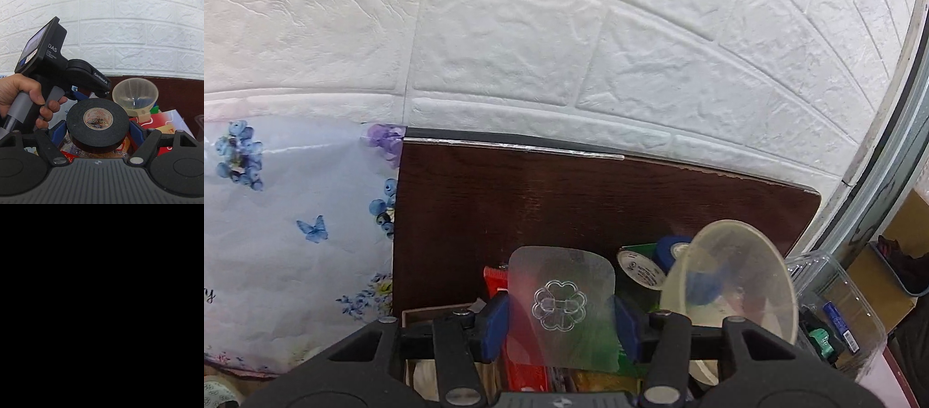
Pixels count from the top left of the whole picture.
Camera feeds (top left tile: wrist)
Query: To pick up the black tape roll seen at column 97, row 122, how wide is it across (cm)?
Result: Maybe 6.2 centimeters.
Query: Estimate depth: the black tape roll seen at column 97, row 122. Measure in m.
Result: 0.132 meters.
